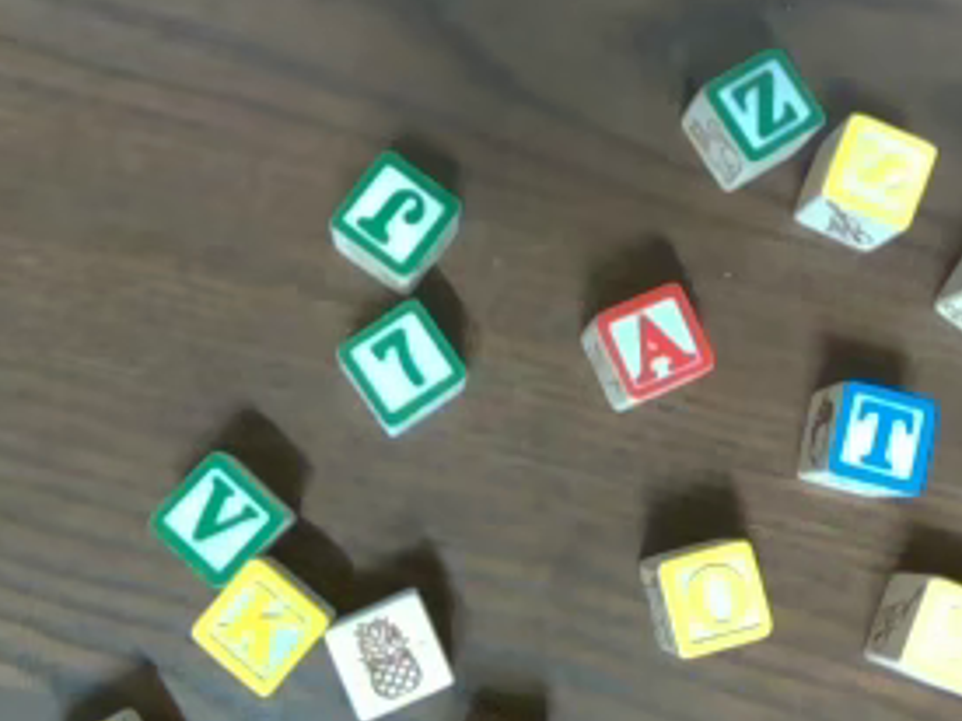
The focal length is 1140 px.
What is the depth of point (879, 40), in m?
0.40
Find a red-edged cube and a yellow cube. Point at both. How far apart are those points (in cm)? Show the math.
Red-edged cube: pixel (648, 344), depth ≈ 35.1 cm
Yellow cube: pixel (267, 617), depth ≈ 33.7 cm
Difference across the image ≈ 14.1 cm
Depth difference = 35.1 − 33.7 = 1.4 cm
Total distance = √(difference across the image² + depth difference²) = √(14.1² + 1.4²) = 14.2 cm
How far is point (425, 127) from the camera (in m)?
0.38
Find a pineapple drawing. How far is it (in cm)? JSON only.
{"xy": [383, 649], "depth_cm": 33.7}
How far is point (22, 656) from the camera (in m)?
0.36
